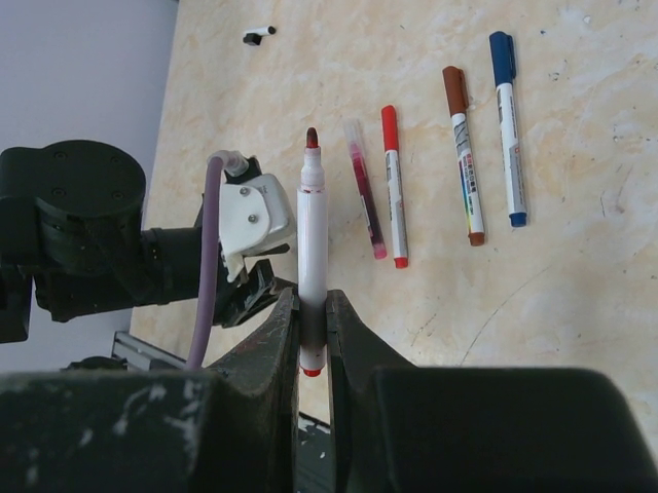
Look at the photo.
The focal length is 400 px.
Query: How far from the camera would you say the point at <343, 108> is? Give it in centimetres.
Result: 40.0 cm.
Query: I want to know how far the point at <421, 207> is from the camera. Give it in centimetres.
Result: 31.7 cm.
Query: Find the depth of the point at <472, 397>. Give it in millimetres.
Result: 34 mm.
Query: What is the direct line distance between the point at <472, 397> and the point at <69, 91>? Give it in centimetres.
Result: 90.1 cm.
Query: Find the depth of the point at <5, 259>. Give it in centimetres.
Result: 21.8 cm.
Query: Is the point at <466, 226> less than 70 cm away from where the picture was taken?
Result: Yes.
